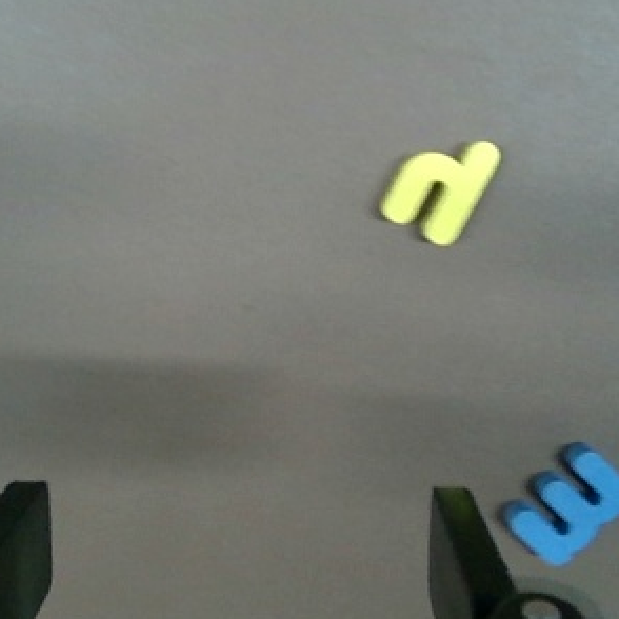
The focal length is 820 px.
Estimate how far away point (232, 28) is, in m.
0.24
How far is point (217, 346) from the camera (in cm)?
25.6
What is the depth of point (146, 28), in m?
0.24
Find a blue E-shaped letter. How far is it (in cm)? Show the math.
Position in the image: (565, 502)
Edge pixels: (524, 545), (612, 463)
Apparent span = √((612 - 524)² + (545 - 463)²) = 120 px
Real span ≈ 3.8 cm
Depth = focal length × real span / apparent span = 820 × 3.8 / 120 = 26.0 cm
